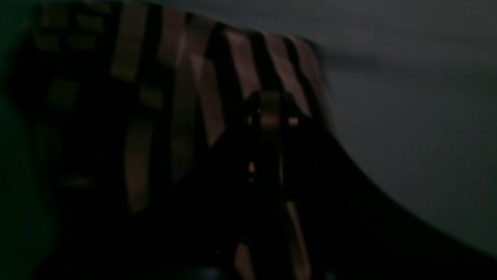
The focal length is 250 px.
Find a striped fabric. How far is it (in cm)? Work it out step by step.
Pixel: (138, 74)
Opposite edges: (45, 129), (261, 32)
Apparent size = √((261 − 45)² + (129 − 32)²) = 237 px
Physical size ≈ 20.8 cm
Depth = focal length × physical size ÷ apparent size = 250 × 20.8 ÷ 237 = 21.9 cm
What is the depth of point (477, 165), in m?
0.220
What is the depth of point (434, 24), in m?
0.236
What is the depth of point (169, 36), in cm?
23.4
